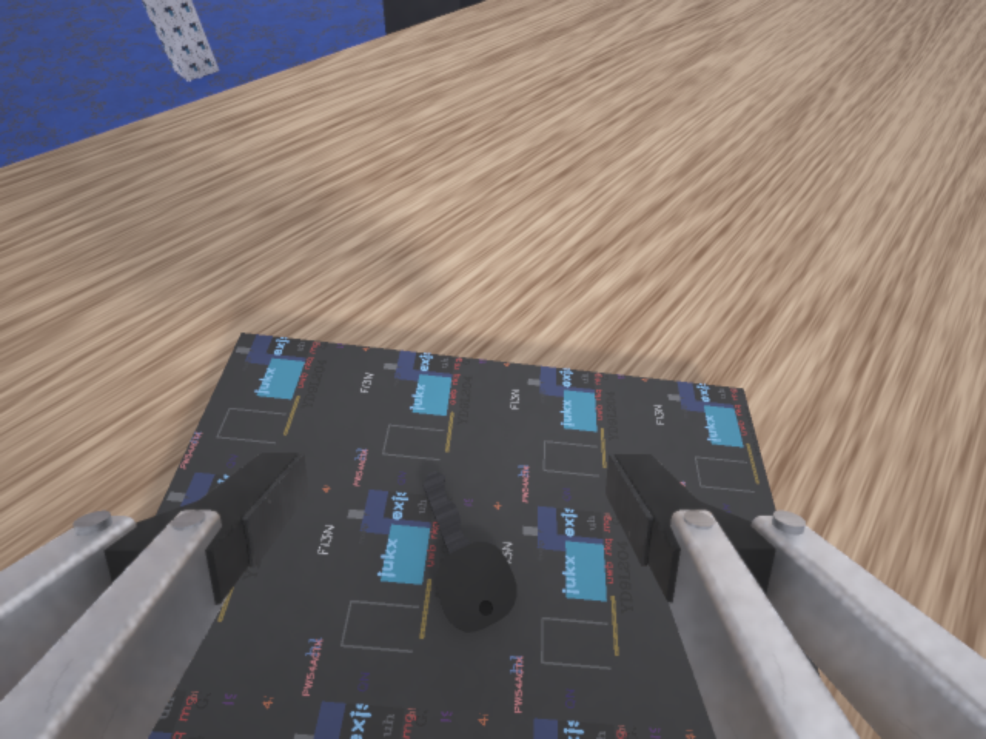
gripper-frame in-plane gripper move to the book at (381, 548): left: 26 millimetres, then down: 39 millimetres
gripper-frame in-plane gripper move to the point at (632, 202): right: 93 millimetres, then up: 76 millimetres
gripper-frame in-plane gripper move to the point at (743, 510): right: 96 millimetres, then down: 37 millimetres
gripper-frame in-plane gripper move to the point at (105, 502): left: 120 millimetres, then down: 31 millimetres
